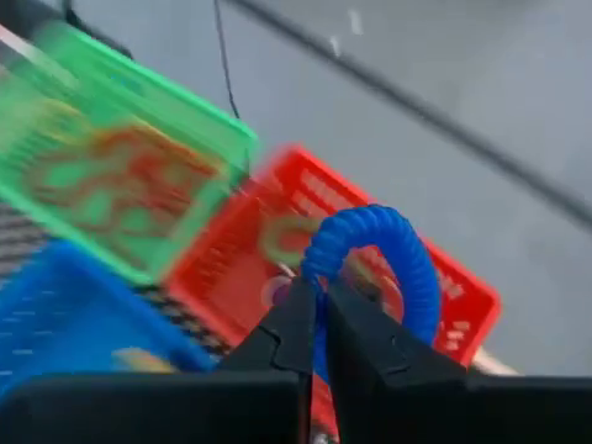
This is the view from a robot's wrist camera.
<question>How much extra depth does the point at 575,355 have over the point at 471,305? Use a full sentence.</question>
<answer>The point at 575,355 is more remote from the camera than the point at 471,305 by 1.06 meters.</answer>
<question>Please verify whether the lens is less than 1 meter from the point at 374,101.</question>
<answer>No</answer>
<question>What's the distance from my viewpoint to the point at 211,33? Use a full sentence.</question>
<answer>Relative to the camera, the point at 211,33 sits at a depth of 1.59 meters.</answer>
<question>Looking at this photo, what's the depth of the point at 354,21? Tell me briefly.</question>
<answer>The depth of the point at 354,21 is 1.71 meters.</answer>
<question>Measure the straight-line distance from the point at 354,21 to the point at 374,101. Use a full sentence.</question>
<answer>The point at 354,21 and the point at 374,101 are 0.42 meters apart.</answer>
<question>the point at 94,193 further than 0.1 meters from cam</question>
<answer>Yes</answer>
